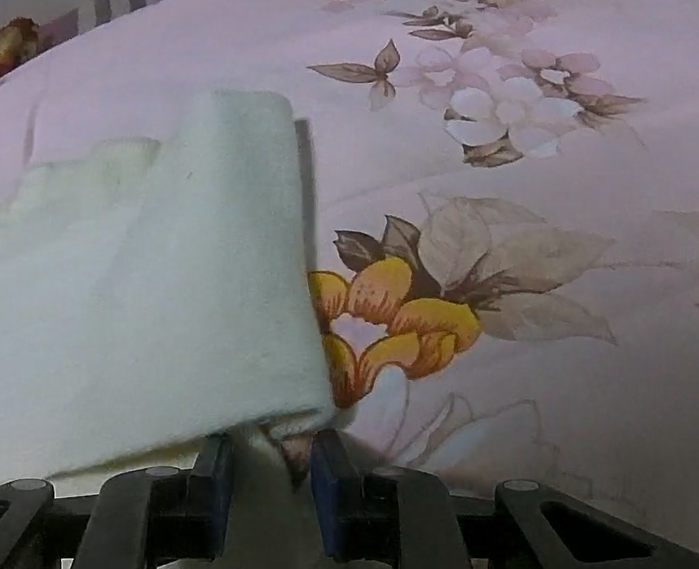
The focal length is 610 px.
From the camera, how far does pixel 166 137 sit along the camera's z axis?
27.5 cm

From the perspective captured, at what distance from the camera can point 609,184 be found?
19.6 centimetres

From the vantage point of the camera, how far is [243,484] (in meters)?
0.132

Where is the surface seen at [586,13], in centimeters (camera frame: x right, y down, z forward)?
(13.0, -14.3, 28.4)

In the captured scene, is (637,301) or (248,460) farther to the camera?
(637,301)

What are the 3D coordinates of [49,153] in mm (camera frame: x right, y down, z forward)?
(-161, -73, 296)

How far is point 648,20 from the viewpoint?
0.269m

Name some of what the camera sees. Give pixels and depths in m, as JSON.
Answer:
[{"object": "bed", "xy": [596, 21], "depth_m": 0.277}]

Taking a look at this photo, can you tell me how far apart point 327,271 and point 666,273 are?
110 mm

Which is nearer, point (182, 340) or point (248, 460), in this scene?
point (248, 460)

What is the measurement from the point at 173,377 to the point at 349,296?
0.207 ft

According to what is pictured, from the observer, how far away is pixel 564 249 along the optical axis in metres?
0.187

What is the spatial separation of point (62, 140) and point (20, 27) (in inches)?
45.51

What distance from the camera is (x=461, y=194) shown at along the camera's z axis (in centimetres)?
21.3

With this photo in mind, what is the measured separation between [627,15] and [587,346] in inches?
8.41

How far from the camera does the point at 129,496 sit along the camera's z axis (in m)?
0.084

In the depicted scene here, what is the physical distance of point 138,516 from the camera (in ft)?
0.255

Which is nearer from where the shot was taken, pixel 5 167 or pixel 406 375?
pixel 406 375
